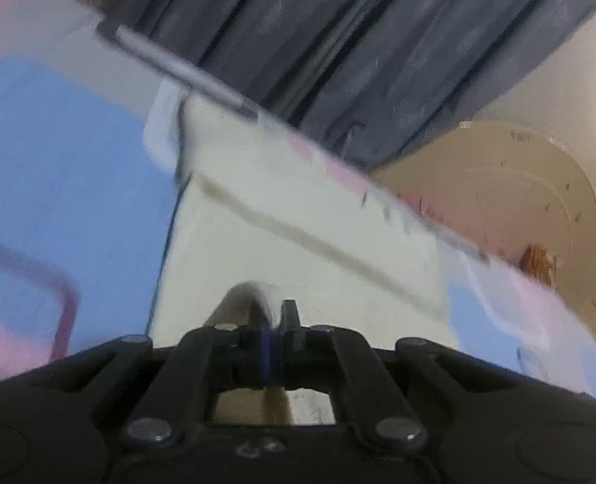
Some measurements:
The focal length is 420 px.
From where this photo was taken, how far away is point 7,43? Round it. 0.3 meters, roughly.
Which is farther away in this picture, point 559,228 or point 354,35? The farther one is point 559,228.
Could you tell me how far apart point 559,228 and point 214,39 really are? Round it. It's about 2.0 meters.
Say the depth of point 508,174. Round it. I'd estimate 1.8 meters.
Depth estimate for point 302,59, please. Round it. Somewhere near 1.4 meters.
